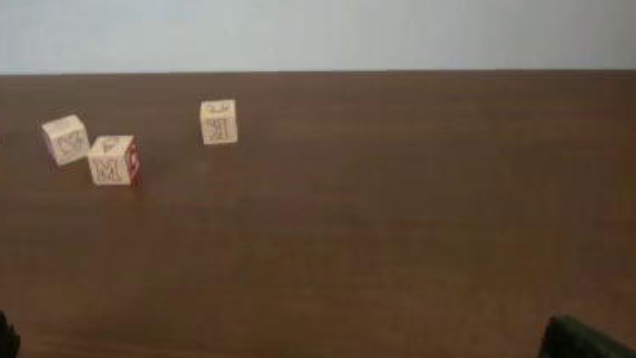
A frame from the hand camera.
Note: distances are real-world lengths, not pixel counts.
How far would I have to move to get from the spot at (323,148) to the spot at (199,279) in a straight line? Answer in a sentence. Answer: I get 17.8 cm.
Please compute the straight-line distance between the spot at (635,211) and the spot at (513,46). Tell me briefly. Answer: roughly 25.5 cm
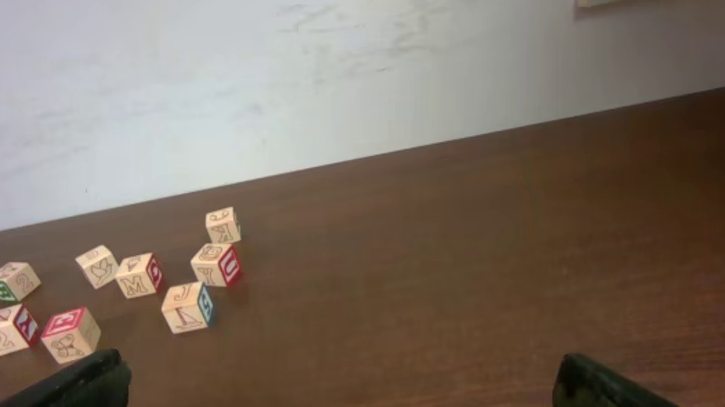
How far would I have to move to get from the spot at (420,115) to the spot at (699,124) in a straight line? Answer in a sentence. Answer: I get 32.9 cm.
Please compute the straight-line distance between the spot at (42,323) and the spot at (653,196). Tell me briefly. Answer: roughly 59.7 cm
